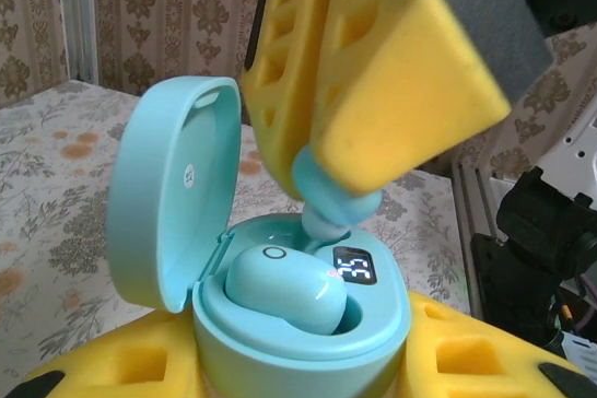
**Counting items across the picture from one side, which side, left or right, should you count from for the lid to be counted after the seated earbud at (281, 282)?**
Right

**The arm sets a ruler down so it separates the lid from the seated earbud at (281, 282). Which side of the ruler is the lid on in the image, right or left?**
Left

